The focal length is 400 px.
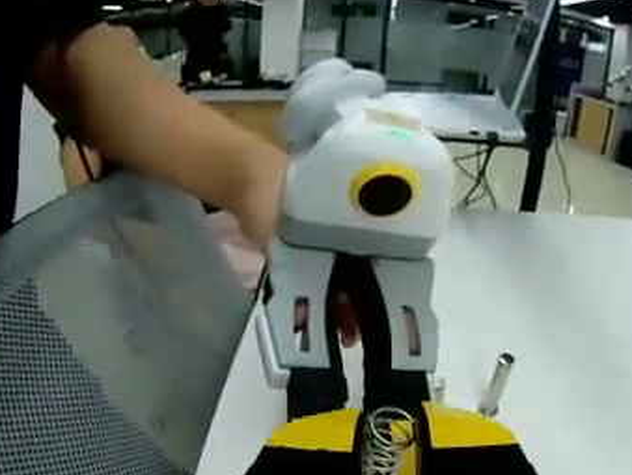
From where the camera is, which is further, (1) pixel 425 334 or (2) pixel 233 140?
(2) pixel 233 140

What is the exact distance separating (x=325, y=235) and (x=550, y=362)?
0.265m

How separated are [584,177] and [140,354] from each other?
4330mm

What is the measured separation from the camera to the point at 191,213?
0.353 meters

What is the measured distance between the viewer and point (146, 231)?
300mm

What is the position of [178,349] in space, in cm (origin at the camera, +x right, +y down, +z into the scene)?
(-11.1, 8.6, 28.9)

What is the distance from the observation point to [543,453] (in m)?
0.216

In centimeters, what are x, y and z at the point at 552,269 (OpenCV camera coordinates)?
(30.0, 4.1, 43.8)

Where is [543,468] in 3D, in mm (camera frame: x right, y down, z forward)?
(150, 163, 205)

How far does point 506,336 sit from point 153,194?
344mm

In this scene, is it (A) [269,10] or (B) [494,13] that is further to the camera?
(A) [269,10]

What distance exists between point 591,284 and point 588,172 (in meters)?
4.222

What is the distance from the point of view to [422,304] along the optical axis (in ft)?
0.584

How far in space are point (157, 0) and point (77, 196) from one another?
20.477 feet

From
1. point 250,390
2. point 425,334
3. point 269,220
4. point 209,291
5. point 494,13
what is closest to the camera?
point 425,334

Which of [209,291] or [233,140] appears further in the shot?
[209,291]

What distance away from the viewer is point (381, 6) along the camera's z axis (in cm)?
504.9

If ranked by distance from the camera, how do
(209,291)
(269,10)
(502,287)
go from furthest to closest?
(269,10), (502,287), (209,291)

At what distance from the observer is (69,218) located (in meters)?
0.235

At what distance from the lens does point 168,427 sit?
24.7cm

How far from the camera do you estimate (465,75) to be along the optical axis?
5.066 m

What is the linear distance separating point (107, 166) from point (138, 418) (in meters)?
0.188

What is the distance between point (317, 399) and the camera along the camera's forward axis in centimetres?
14.5
